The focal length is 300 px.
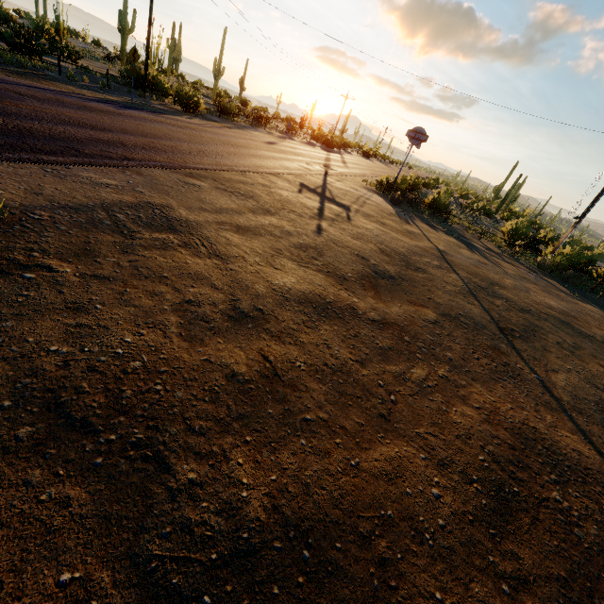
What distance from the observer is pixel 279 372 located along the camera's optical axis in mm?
3689

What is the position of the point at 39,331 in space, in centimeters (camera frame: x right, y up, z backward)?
(-253, -29, -290)

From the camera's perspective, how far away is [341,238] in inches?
359

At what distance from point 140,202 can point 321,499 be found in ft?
19.9

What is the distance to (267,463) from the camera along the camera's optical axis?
8.97ft

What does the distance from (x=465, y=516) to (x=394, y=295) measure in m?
4.87

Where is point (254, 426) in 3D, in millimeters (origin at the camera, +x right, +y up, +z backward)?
(-473, -1230, -2994)

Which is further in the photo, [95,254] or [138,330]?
[95,254]

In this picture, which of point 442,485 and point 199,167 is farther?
point 199,167

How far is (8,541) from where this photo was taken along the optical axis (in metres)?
1.78

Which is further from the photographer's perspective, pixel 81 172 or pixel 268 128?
pixel 268 128

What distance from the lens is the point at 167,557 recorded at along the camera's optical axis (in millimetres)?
1975

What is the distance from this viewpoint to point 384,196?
21.6 m

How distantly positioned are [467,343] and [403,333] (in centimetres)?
182

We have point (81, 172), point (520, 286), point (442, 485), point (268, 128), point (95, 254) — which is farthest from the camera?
point (268, 128)

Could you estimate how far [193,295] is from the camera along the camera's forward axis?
421 centimetres

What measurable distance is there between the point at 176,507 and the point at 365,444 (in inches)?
79.4

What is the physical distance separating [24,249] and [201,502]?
373 cm

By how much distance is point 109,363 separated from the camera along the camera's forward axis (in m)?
2.89

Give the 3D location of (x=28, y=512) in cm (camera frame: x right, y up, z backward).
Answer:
(-172, -133, -191)

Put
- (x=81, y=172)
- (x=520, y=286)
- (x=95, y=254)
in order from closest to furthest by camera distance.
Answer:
(x=95, y=254)
(x=81, y=172)
(x=520, y=286)

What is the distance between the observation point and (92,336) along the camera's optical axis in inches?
121

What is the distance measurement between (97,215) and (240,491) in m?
4.88
